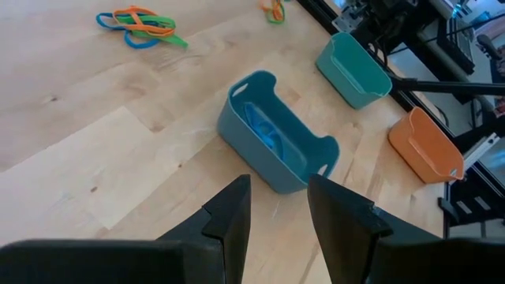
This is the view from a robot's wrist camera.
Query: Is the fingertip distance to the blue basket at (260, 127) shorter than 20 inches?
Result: yes
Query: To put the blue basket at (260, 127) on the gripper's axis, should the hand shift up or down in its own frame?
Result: down
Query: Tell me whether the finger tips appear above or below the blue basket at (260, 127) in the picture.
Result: below
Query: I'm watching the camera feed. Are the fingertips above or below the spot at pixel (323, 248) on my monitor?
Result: above
